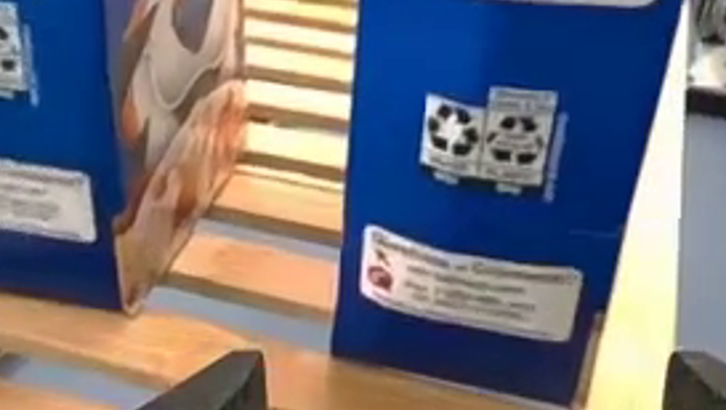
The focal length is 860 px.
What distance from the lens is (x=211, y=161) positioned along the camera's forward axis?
0.598ft

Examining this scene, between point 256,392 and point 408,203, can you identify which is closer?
point 256,392

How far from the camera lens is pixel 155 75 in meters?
0.146

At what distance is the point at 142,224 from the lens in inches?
5.90

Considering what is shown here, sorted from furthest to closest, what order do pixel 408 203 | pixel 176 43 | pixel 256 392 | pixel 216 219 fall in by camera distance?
pixel 216 219 > pixel 176 43 > pixel 408 203 > pixel 256 392

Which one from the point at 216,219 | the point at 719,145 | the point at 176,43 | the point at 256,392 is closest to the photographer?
the point at 256,392

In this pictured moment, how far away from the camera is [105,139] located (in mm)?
135

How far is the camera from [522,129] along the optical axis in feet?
0.362

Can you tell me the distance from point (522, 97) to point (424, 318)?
4.1 cm

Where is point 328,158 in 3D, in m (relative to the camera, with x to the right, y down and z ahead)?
(-0.008, -0.011, 0.210)

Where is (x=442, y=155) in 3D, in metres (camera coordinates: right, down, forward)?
(0.011, -0.007, 0.115)

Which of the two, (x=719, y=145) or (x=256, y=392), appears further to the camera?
(x=719, y=145)

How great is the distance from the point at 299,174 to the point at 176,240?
1.90 inches

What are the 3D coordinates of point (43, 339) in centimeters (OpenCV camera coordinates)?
(-5.3, 2.2, 14.4)

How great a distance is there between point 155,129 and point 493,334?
0.067m

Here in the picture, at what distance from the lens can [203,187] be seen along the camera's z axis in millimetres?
179

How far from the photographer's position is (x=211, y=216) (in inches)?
7.50

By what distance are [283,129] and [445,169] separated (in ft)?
0.363

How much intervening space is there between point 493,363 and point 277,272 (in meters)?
0.051

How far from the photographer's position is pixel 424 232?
4.86 inches

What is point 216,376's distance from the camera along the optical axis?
95 mm
